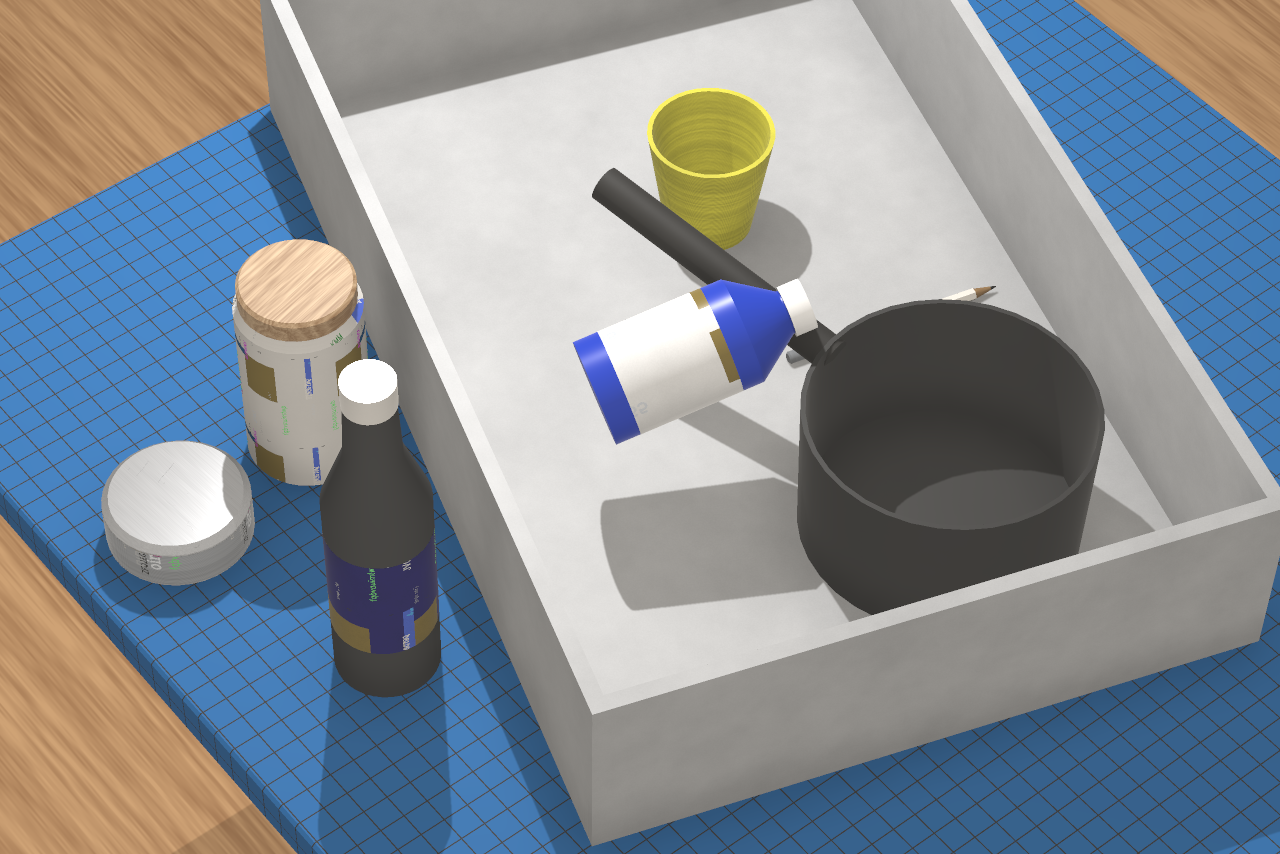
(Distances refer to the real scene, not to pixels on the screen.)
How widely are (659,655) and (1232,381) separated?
40.4 cm

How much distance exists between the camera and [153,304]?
82.59 inches

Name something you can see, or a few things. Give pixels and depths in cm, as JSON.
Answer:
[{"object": "can", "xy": [178, 512], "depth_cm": 194.7}, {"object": "bottle", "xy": [690, 352], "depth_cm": 191.1}]

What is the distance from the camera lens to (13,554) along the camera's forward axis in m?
2.832

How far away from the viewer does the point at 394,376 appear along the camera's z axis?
175.4cm

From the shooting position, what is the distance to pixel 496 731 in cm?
189.4

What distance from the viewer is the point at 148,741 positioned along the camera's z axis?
271.2 centimetres

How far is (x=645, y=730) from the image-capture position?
178.2 cm

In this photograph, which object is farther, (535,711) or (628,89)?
(628,89)

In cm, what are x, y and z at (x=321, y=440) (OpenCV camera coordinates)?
(-18.2, 0.8, 197.0)

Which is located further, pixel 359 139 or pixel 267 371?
pixel 359 139

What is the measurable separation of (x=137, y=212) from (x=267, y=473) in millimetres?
238

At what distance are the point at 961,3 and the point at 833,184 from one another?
0.144m

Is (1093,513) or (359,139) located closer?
(1093,513)

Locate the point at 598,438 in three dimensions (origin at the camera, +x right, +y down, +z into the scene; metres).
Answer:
(-0.024, 0.007, 2.028)

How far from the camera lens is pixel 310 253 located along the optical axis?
1934 mm

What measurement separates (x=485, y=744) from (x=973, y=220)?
19.48 inches

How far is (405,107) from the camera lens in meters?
2.208
